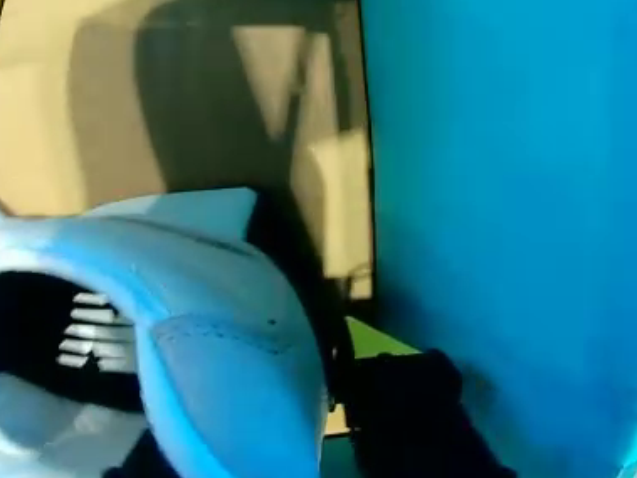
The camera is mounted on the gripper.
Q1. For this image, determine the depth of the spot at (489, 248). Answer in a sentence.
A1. Along the camera's viewing axis, the spot at (489, 248) is 76 millimetres out.

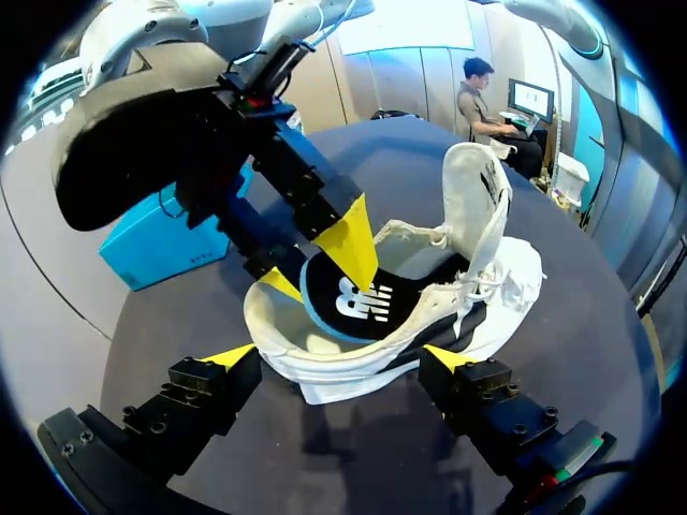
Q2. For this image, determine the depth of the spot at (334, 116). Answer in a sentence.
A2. Along the camera's viewing axis, the spot at (334, 116) is 1872 millimetres out.

